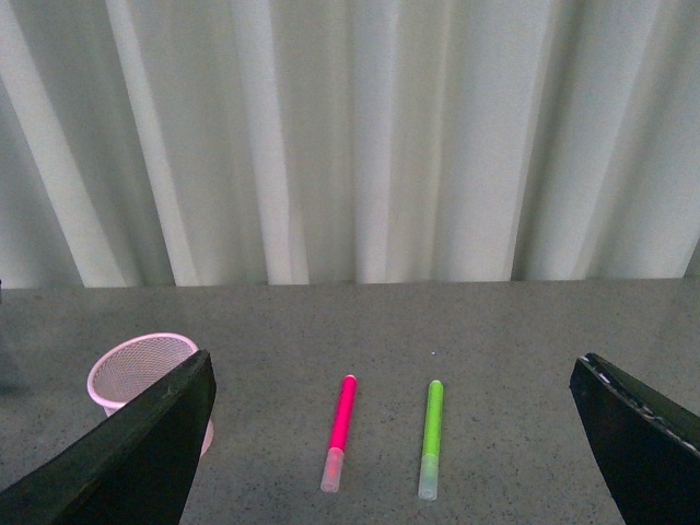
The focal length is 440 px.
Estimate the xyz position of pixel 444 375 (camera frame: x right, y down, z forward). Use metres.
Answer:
(0.109, 0.124, 0.500)

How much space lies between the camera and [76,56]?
540mm

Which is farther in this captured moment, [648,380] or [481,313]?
[481,313]

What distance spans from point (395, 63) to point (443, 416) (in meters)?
0.401

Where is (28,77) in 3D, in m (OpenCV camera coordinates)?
(-0.378, -0.225, 0.507)

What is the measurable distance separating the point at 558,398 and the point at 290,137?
44.1 centimetres

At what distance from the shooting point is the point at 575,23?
51.8 cm

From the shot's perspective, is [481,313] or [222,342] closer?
[222,342]

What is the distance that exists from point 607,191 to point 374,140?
33.7 cm

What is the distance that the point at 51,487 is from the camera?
61 mm

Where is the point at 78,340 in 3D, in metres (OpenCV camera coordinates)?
(-0.356, 0.095, 0.565)

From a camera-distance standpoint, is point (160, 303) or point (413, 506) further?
point (160, 303)

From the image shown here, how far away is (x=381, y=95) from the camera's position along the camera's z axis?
53.5 cm

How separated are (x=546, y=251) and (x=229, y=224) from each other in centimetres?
49.3

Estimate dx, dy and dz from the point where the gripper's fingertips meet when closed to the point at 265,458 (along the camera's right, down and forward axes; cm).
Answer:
(-8.8, 15.7, 30.8)

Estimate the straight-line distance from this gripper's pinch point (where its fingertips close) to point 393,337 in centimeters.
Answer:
47.1

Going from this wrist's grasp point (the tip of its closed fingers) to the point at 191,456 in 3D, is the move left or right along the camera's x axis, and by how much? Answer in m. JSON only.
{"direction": "left", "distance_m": 0.040}

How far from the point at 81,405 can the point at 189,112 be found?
0.373 meters

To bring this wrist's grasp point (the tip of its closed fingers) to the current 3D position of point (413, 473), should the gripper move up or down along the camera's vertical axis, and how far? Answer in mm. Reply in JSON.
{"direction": "down", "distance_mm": 164}

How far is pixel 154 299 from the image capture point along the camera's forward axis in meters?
0.648

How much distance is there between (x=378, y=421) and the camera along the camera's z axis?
17.49 inches

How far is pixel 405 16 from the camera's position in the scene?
48.9 centimetres

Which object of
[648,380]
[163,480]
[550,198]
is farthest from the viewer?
[550,198]

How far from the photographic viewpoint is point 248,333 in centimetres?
57.5

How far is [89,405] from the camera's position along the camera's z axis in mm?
471

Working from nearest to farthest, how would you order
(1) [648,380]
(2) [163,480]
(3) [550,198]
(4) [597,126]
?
(2) [163,480], (1) [648,380], (4) [597,126], (3) [550,198]

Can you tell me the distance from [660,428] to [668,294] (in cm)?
70.2
